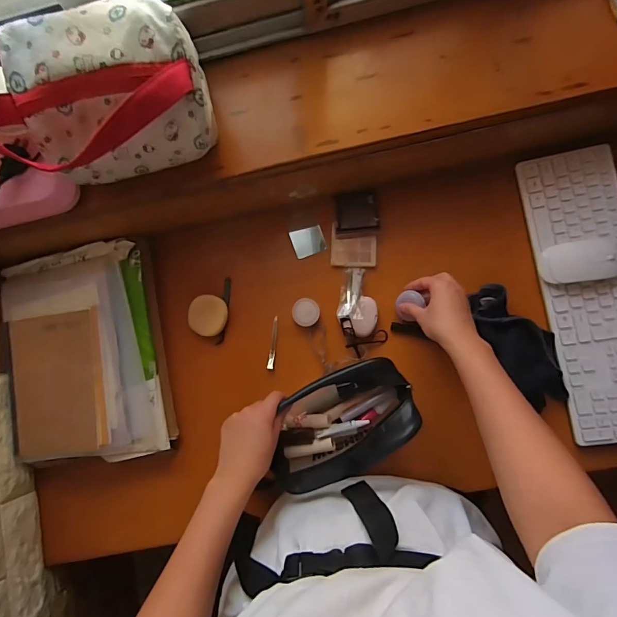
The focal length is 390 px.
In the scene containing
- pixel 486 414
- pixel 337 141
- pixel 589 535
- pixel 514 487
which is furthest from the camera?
pixel 337 141

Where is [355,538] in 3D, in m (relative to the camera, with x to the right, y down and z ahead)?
(0.048, 0.238, 0.399)

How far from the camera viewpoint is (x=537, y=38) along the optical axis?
0.542 m

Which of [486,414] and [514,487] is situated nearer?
[514,487]

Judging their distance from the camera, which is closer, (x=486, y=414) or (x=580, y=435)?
(x=486, y=414)

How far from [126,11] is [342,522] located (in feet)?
1.897

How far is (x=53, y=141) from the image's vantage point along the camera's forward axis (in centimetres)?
42.9

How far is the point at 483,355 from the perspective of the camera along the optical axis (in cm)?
47.5

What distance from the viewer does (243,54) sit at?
1.823 ft

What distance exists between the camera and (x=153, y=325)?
0.614m

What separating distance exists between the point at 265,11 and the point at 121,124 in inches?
10.31

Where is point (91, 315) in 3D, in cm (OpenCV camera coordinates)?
(-33.3, 1.1, 58.6)

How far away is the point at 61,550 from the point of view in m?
0.609

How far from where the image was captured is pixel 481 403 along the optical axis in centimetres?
44.6

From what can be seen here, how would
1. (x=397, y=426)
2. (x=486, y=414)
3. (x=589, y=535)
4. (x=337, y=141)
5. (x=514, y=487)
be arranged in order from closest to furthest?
(x=589, y=535) → (x=514, y=487) → (x=486, y=414) → (x=397, y=426) → (x=337, y=141)

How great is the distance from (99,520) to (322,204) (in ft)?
2.143

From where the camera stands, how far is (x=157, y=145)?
459mm

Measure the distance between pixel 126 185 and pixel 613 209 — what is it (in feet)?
2.322

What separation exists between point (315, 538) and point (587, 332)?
489 mm

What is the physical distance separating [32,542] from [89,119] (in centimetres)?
61.8

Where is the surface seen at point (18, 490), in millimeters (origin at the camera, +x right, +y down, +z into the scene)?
(-447, 281, 574)

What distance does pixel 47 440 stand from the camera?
22.86 inches

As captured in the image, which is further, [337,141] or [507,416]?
[337,141]
